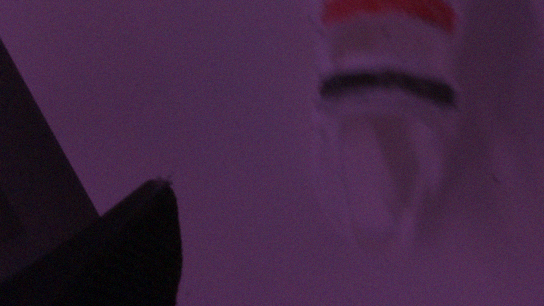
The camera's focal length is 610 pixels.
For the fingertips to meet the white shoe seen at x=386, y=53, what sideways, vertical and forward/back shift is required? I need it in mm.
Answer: right: 11, then up: 8, then forward: 86
